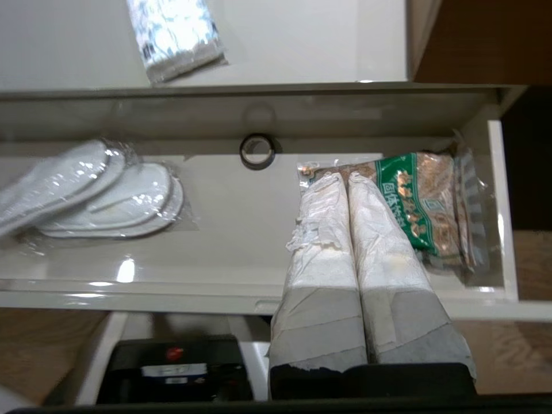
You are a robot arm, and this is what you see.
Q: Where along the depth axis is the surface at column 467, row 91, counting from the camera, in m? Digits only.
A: 0.468
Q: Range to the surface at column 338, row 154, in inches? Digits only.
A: 25.5
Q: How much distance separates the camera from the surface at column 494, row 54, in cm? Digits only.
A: 36.5
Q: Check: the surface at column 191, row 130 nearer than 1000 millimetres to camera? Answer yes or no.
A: yes
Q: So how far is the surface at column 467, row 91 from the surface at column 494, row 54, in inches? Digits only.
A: 4.2
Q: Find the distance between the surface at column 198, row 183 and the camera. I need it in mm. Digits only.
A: 683
